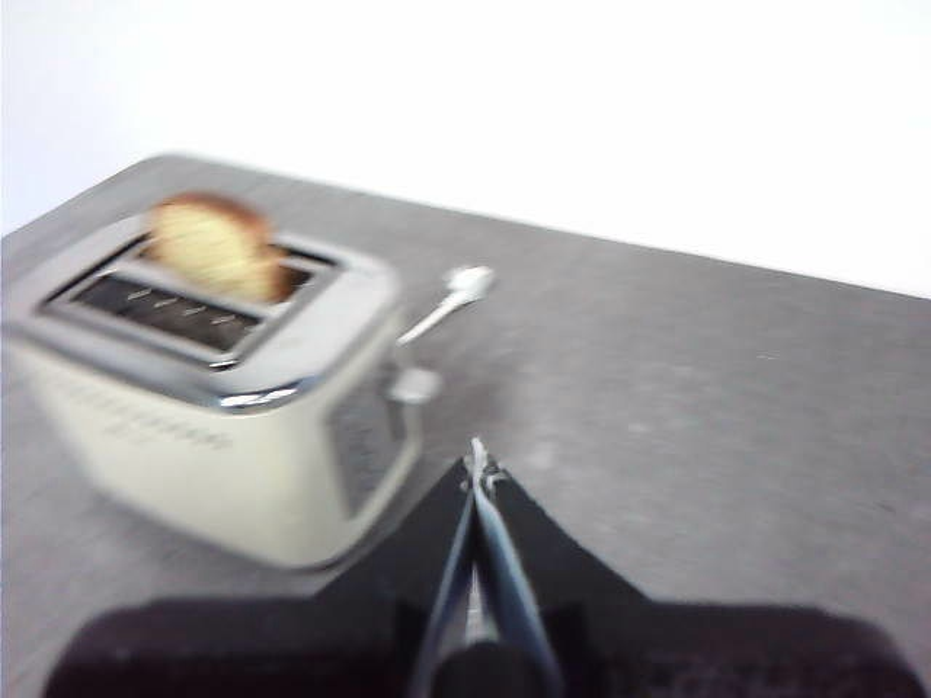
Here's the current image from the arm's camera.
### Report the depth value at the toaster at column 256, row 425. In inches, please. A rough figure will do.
14 in.

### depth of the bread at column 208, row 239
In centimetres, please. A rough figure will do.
44 cm.

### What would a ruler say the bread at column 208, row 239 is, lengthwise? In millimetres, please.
103 mm.

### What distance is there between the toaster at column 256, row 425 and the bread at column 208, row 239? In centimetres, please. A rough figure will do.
15 cm.

